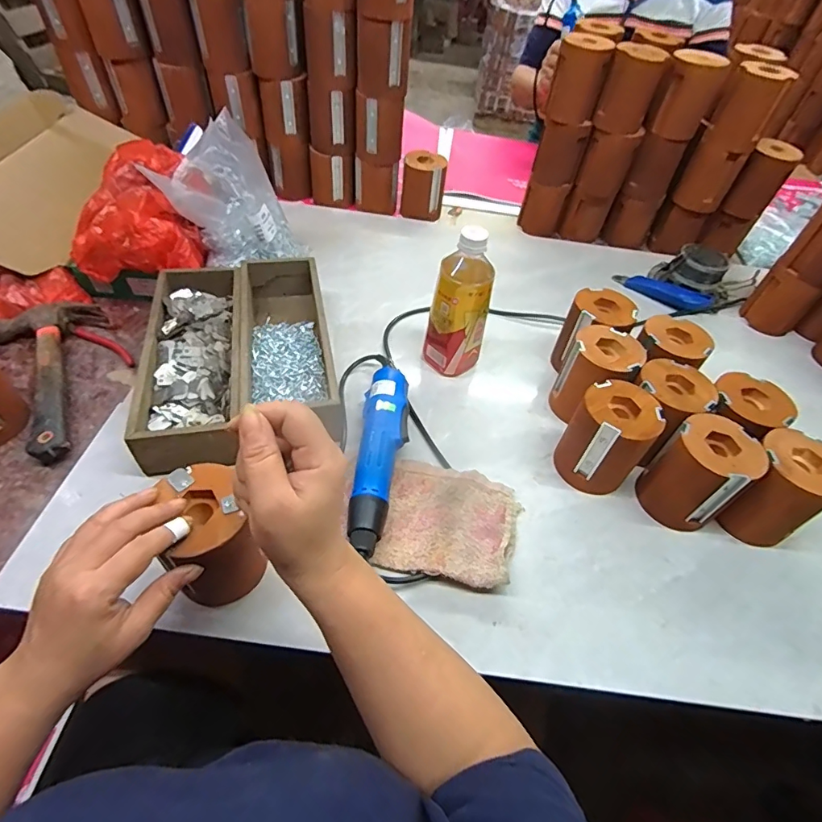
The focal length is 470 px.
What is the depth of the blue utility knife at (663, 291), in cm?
77.1
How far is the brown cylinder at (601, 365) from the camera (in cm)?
56.0
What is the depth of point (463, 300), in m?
0.54
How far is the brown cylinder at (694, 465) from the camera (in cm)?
47.8
